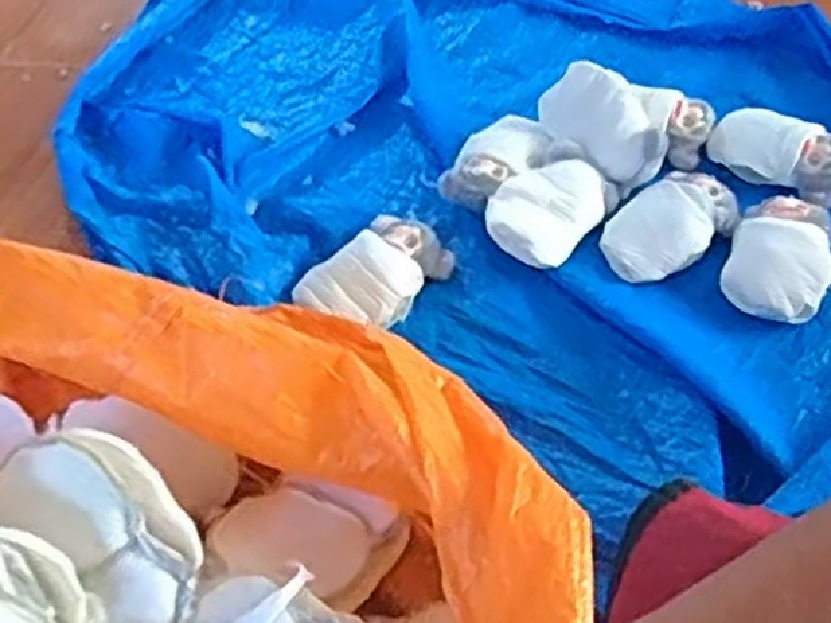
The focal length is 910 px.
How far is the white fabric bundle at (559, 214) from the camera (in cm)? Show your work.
Edges: (590, 164), (507, 254)
Physical size ≈ 15.3 cm
Apparent size = √((590 - 507)² + (254 - 164)²) = 122 px
Depth = focal length × physical size / apparent size = 910 × 15.3 / 122 = 114.1 cm
